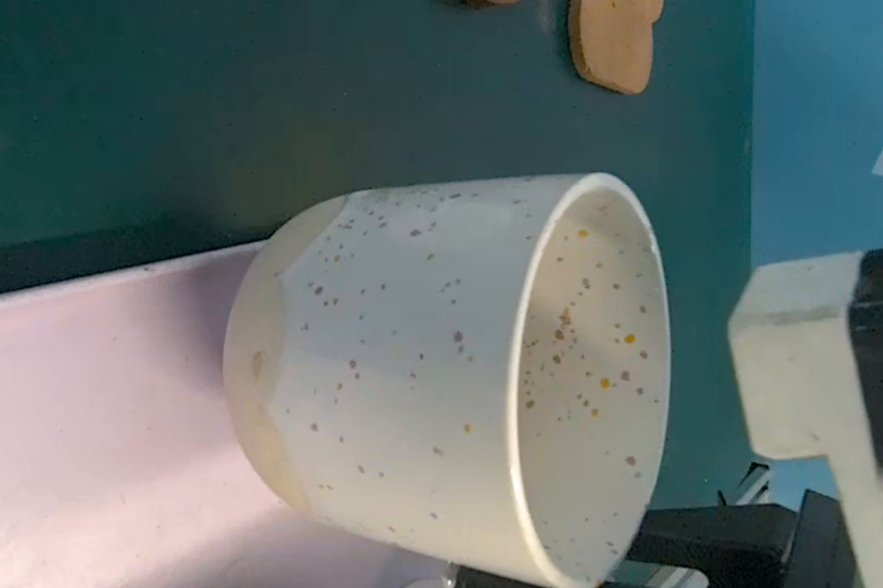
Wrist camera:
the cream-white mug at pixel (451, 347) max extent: 116 millimeters
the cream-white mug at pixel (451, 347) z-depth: 168 millimeters
